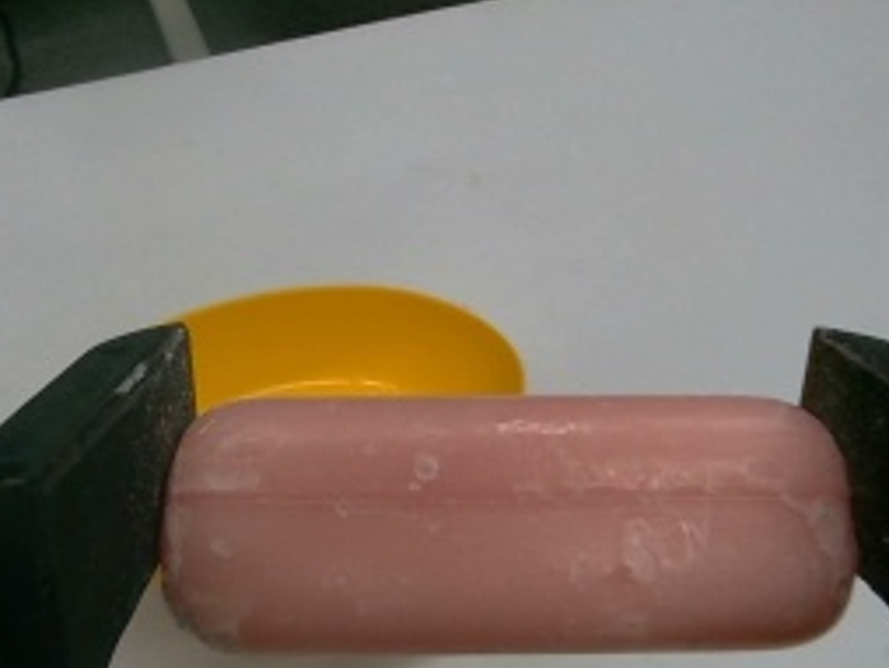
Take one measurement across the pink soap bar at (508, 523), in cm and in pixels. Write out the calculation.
Real size ≈ 7.2 cm
Opposite edges: (165, 528), (848, 520)
Size in the image = √((848 − 165)² + (528 − 520)²) = 683 px
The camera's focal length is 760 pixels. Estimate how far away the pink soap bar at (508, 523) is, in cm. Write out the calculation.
Depth = focal length × real size / size in the image = 760 × 7.2 / 683 = 8.0 cm
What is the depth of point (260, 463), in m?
0.080
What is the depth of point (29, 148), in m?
0.324
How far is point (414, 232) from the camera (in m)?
0.311
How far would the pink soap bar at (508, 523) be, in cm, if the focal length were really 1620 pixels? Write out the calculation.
Depth = focal length × real size / size in the image = 1620 × 7.2 / 683 = 17.1 cm
